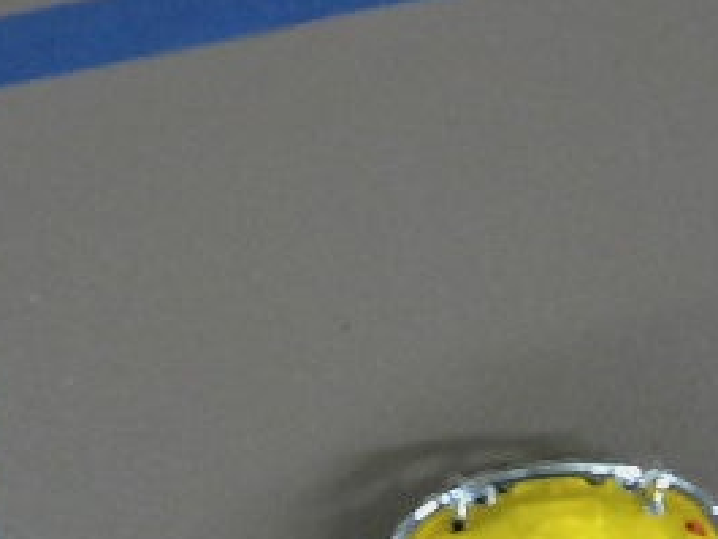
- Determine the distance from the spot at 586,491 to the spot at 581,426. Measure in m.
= 0.016
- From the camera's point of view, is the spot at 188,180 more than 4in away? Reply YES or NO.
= YES.
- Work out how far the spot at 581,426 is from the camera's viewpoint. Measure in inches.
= 6.8
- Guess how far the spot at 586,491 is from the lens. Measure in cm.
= 15.7
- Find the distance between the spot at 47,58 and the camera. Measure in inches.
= 7.0
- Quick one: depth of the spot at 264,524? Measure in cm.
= 17.3
